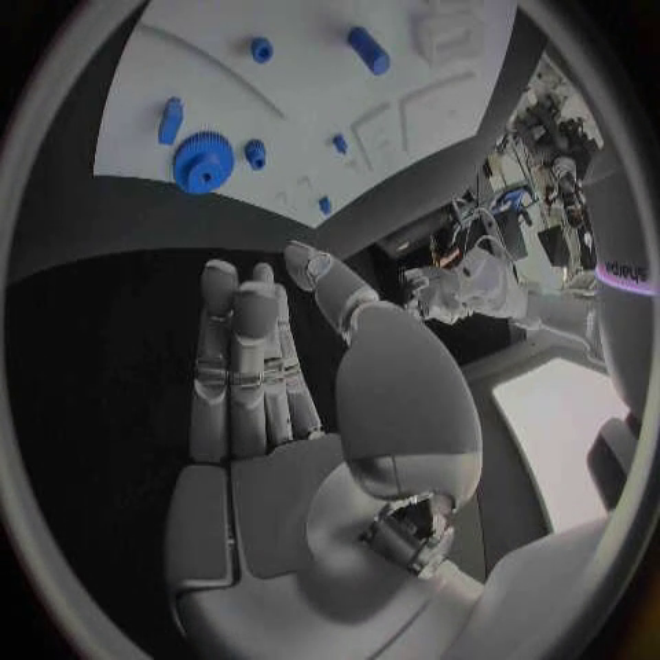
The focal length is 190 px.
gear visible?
Yes.
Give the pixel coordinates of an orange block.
I can't find the orange block in this picture.
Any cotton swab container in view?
No.
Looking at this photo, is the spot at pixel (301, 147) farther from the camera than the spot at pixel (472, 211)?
No.
